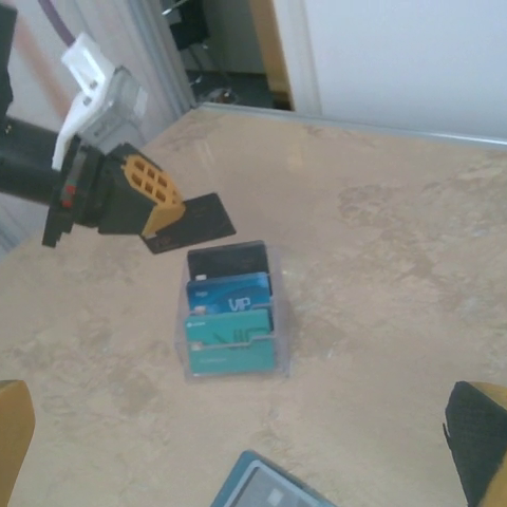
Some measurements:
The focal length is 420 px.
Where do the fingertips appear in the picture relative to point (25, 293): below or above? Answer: In the picture, the fingertips are below point (25, 293).
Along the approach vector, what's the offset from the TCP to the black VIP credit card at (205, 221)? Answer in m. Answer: For the fingertips to be even with the black VIP credit card at (205, 221), the arm must advance 0.261 m.
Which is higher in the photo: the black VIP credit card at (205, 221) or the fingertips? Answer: In the photo, the black VIP credit card at (205, 221) appears higher than the fingertips.
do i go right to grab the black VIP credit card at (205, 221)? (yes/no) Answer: No
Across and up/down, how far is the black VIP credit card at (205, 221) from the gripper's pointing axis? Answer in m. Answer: The in-plane displacement from the gripper axis to the black VIP credit card at (205, 221) amounts to 0.031 m to the left and 0.065 m down.
